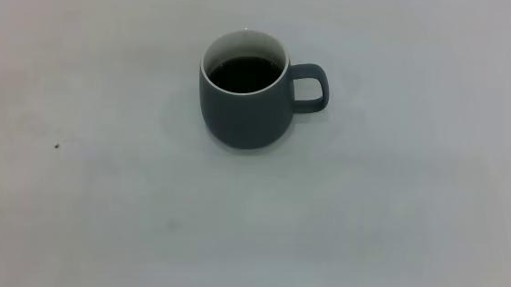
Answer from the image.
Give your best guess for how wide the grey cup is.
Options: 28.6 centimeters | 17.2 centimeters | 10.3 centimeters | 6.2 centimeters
10.3 centimeters
